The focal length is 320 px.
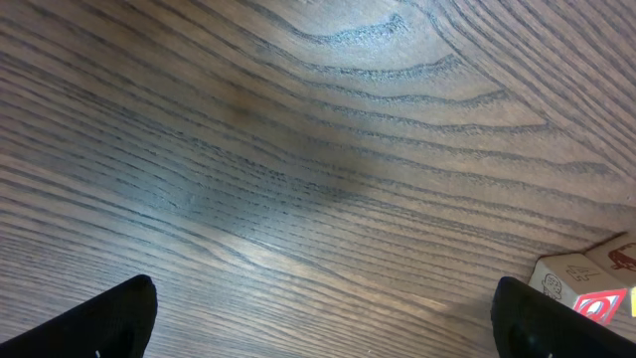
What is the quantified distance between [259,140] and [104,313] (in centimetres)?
8.7

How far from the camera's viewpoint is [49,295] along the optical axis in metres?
0.161

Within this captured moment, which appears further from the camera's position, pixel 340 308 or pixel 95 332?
pixel 340 308

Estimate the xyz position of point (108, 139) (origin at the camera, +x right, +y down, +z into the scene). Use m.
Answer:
(-0.087, -0.016, 0.132)

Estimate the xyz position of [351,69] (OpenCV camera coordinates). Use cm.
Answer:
(1.3, -4.5, 13.3)

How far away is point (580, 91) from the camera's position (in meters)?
0.152

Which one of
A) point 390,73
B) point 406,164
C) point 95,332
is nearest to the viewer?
point 95,332

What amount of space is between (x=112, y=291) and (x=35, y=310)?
13.3cm

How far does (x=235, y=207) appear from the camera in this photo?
154mm

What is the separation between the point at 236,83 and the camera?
0.129 meters

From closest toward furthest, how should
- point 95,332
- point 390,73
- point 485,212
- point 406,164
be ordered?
point 95,332
point 390,73
point 406,164
point 485,212

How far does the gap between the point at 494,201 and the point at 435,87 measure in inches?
2.99

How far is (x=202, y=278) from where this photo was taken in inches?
6.70

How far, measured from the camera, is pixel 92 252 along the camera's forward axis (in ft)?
0.505

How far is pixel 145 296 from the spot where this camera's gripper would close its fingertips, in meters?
0.048

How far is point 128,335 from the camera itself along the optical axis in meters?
0.082

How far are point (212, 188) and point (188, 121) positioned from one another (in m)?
0.032

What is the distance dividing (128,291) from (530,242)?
207 millimetres

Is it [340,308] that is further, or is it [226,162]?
[340,308]

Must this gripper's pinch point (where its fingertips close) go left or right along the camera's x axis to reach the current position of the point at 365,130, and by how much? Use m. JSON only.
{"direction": "right", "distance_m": 0.022}

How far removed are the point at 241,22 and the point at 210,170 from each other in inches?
2.48

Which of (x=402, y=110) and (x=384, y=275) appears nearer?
(x=402, y=110)

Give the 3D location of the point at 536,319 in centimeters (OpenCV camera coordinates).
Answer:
(5.1, 3.3, 7.5)

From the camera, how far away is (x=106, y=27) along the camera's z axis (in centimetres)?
11.4

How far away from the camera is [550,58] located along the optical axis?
0.142m

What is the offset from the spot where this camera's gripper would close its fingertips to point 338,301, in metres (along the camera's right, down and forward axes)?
(0.012, 0.039, 0.096)

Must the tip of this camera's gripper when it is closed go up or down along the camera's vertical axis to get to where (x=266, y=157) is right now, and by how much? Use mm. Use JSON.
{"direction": "up", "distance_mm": 44}
